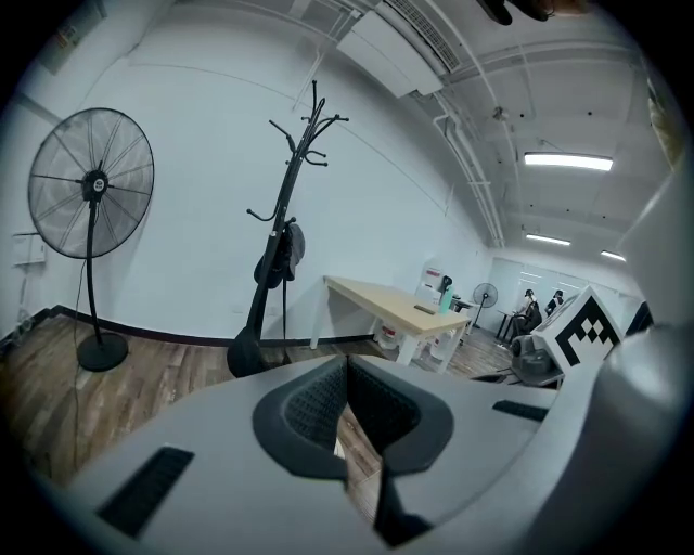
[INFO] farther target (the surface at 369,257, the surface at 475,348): the surface at 475,348
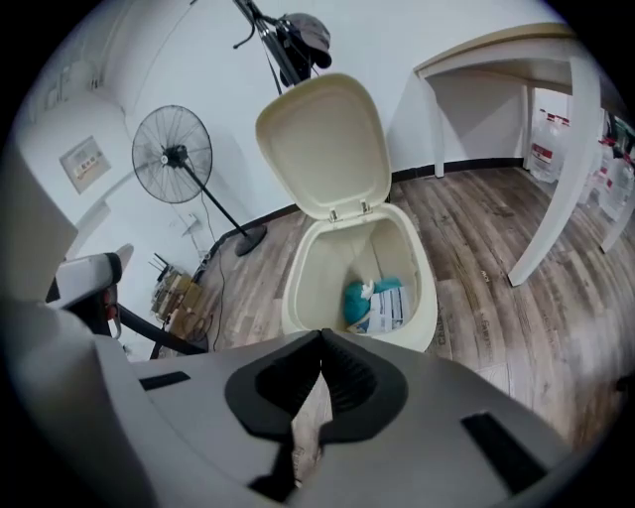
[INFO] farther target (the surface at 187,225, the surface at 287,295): the surface at 187,225
